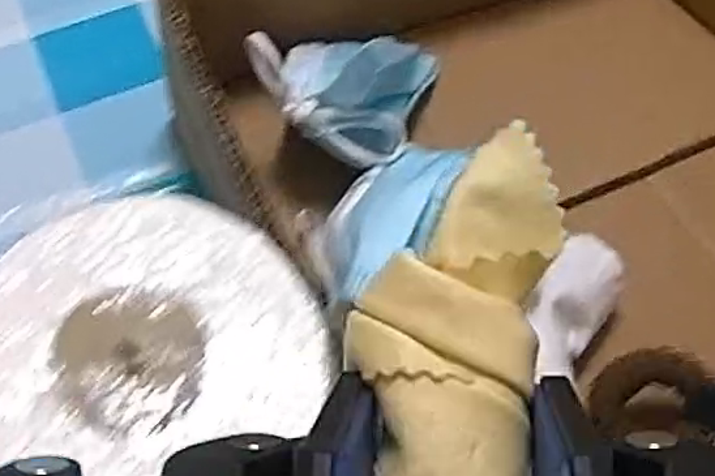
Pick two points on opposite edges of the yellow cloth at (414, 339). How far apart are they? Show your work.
Actual size ≈ 2.8 cm
Edge pixels: (346, 329), (533, 357)
Size in pixels = sqrt((533 - 346)^2 + (357 - 329)^2) = 189 px
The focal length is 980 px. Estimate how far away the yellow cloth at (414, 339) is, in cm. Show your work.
Distance from the camera = focal length * actual size / size in pixels = 980 * 2.8 / 189 = 14.5 cm
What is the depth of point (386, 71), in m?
0.358
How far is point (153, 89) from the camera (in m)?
0.414
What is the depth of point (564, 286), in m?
0.322
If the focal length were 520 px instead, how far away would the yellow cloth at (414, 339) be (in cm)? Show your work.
Distance from the camera = focal length * actual size / size in pixels = 520 * 2.8 / 189 = 7.7 cm
